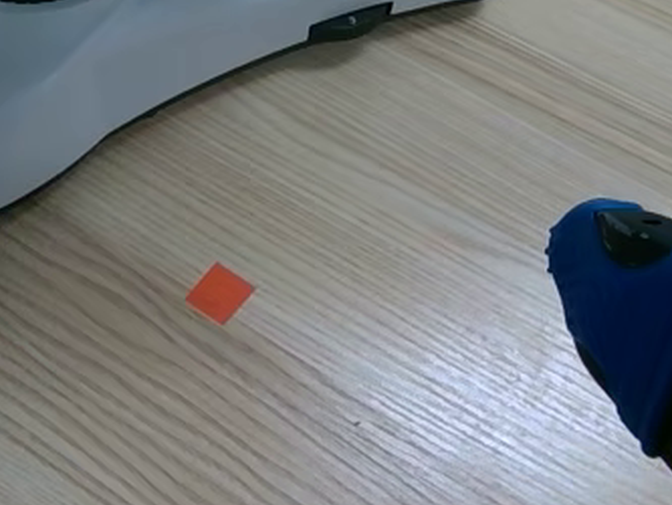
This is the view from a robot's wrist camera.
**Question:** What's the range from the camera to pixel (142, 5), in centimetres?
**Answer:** Close to 28.3 cm.

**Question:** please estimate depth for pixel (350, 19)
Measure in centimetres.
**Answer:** 34.9 cm from the camera.

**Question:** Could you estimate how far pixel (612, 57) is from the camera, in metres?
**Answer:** Depth: 0.387 m.

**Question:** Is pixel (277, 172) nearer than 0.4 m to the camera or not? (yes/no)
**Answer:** yes

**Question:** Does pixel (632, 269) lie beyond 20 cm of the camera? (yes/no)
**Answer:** no

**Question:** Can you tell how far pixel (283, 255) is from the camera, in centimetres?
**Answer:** Estimated at 31.6 cm.

